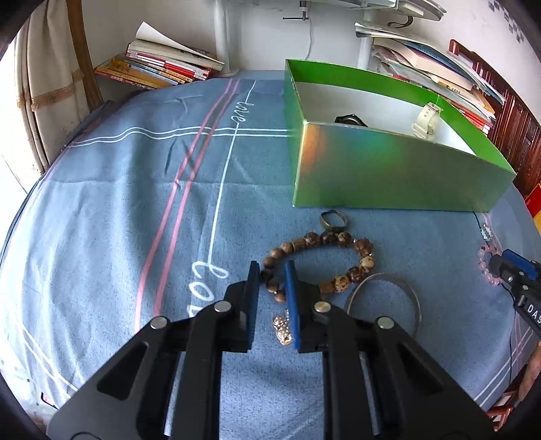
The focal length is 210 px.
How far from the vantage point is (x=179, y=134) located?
23.3 cm

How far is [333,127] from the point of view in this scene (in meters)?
0.102

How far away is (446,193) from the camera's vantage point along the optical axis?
0.137m

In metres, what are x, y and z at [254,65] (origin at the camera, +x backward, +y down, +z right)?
(-0.457, -0.402, -0.042)

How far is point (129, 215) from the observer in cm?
15.3

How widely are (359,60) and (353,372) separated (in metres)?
0.573

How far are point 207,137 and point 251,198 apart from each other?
0.112m

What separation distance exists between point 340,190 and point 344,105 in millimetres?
204

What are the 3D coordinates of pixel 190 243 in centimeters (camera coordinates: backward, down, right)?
(-14.1, 2.0, -5.7)

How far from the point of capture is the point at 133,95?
14.25 inches

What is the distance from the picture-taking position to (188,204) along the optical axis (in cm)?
16.3

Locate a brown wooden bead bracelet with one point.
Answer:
(338,239)

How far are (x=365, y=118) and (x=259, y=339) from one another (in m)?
0.304

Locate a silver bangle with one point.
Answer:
(385, 298)

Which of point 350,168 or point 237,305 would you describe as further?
point 350,168

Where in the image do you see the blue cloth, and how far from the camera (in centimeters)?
[135,203], 16.1 centimeters

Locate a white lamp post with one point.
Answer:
(225, 37)

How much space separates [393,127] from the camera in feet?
0.826

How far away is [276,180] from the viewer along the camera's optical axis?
0.592 feet

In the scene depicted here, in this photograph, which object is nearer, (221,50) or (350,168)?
(350,168)

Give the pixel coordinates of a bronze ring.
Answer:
(333, 220)

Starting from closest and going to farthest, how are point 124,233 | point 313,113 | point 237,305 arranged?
1. point 237,305
2. point 124,233
3. point 313,113
